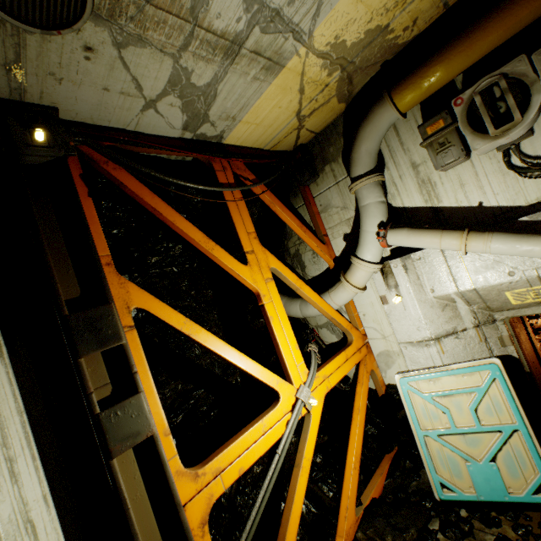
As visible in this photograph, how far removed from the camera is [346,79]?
4488 mm

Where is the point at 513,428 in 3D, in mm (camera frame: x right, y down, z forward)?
(3615, 2345, 4023)

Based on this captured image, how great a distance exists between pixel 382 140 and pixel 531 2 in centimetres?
227

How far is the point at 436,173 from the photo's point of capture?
462 centimetres

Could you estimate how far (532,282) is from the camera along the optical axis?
393 centimetres

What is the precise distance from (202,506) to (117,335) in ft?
7.19

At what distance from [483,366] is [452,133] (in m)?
3.64

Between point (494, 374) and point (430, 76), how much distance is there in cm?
457

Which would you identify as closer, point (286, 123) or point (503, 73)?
point (503, 73)

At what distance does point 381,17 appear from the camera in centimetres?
354

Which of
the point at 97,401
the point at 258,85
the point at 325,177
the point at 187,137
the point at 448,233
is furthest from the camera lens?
the point at 325,177

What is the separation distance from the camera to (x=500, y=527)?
3.88m

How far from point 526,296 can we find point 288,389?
13.0ft

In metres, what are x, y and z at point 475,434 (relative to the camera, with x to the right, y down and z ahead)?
(3.27, 2.62, 4.31)

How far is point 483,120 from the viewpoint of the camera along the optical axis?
12.2 feet

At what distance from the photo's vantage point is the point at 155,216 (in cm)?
432

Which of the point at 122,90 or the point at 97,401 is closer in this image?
the point at 97,401

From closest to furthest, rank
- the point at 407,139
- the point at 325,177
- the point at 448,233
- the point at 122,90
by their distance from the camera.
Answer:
the point at 122,90
the point at 448,233
the point at 407,139
the point at 325,177

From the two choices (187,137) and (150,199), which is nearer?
(150,199)

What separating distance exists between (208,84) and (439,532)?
7281 millimetres

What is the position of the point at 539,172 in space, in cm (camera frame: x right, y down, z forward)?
(376, -136, 378)

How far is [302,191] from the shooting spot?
6375mm

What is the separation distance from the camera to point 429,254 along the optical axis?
4.69m
